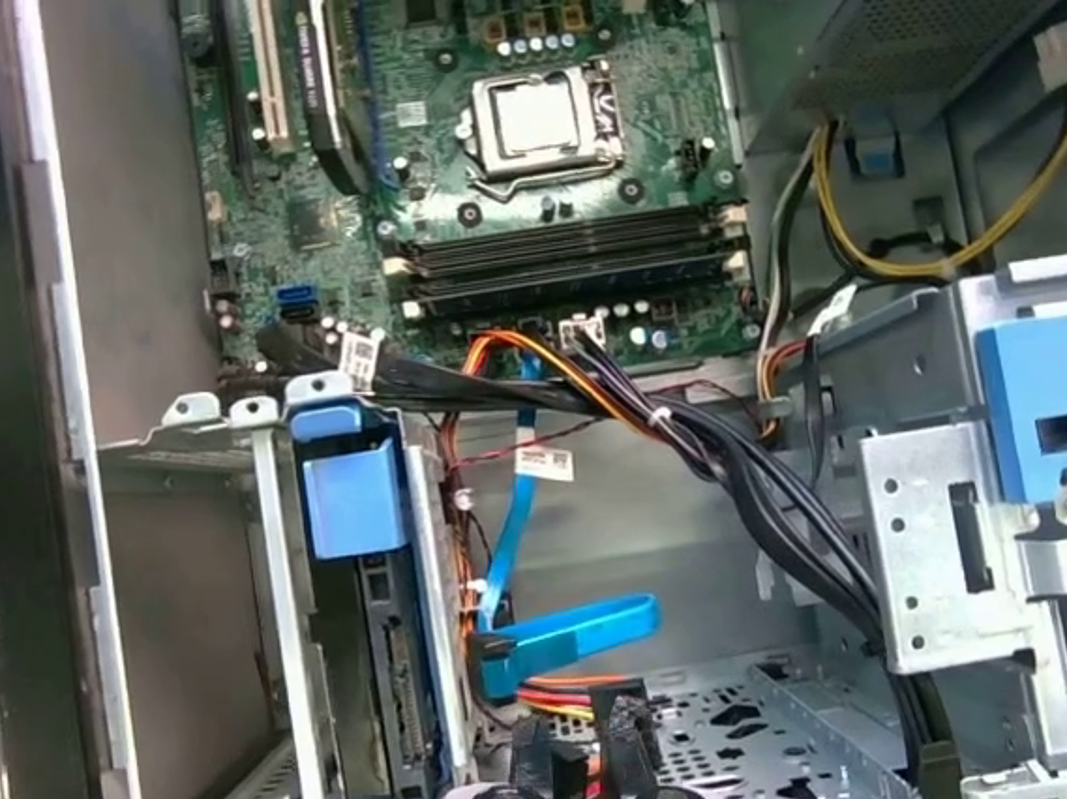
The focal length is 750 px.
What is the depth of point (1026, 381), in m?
0.181
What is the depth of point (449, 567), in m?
0.231
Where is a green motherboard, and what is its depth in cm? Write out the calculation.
Position in the image: (529, 169)
Edge pixels: (203, 183), (737, 183)
Apparent size = 737 − 203 = 534 px
Physical size ≈ 24.4 cm
Distance from the camera = focal length × physical size ÷ apparent size = 750 × 24.4 ÷ 534 = 34.3 cm
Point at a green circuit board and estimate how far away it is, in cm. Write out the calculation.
Position in the image: (284, 226)
Edge pixels: (203, 181), (736, 181)
Apparent size = 736 − 203 = 533 px
Physical size ≈ 24.3 cm
Distance from the camera = focal length × physical size ÷ apparent size = 750 × 24.3 ÷ 533 = 34.2 cm
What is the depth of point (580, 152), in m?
0.334
